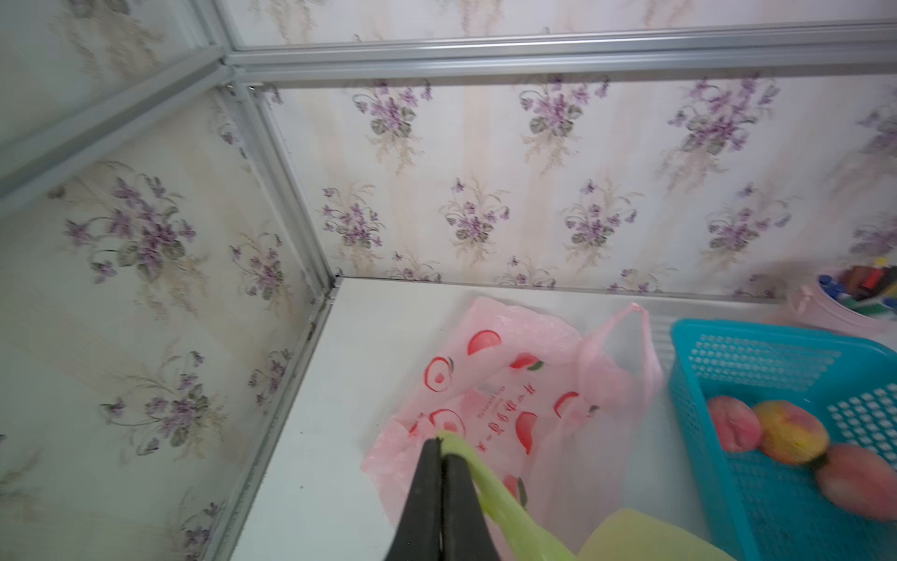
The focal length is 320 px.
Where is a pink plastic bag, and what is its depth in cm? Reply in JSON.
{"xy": [521, 384], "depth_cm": 49.2}
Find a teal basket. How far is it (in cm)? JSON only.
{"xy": [773, 519], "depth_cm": 37.1}
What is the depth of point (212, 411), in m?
0.430
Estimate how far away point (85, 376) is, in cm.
28.9
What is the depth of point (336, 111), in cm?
43.7
